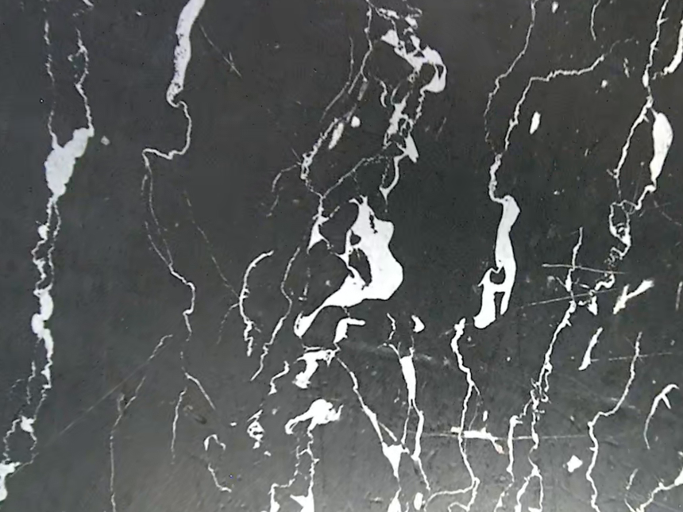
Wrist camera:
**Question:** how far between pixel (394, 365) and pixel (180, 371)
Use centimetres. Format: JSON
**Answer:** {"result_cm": 8.5}

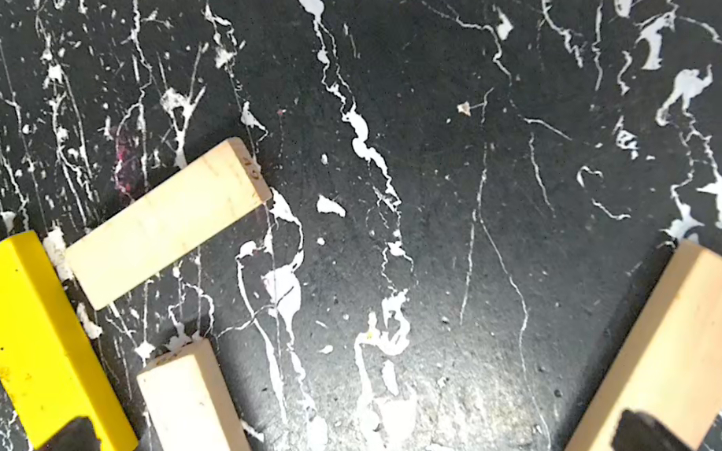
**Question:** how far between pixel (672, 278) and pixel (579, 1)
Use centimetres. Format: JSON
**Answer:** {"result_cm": 9.3}

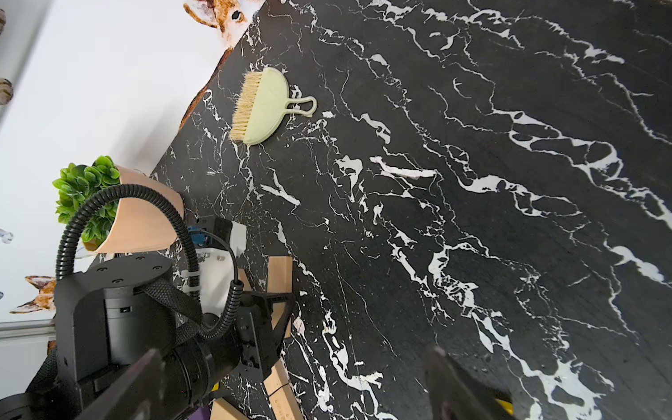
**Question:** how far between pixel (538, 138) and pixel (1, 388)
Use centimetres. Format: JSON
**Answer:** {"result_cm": 109.9}

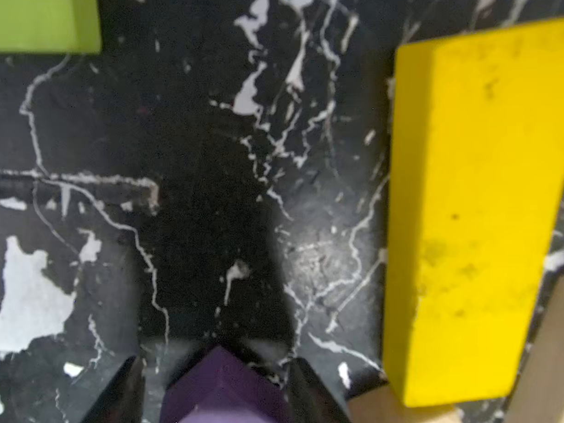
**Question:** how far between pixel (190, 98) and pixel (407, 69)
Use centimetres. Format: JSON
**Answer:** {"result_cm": 4.7}

